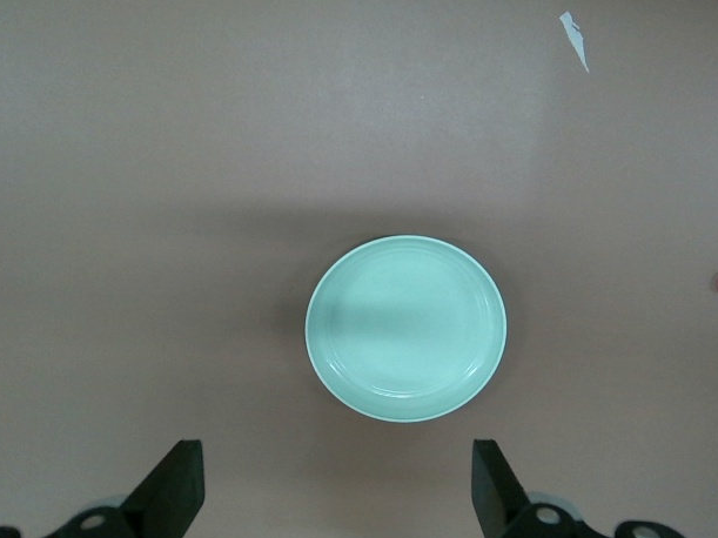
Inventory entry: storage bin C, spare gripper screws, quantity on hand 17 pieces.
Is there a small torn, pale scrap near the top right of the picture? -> Yes, a small pale scrap with a ragged edge lies near the top right.
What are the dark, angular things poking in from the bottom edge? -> The gripper's fingers
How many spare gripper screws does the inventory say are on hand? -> The inventory lists 17 pieces on hand.
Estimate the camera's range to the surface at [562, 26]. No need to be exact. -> 16 inches.
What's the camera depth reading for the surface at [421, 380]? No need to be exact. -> 19 inches.
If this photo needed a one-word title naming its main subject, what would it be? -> Plate
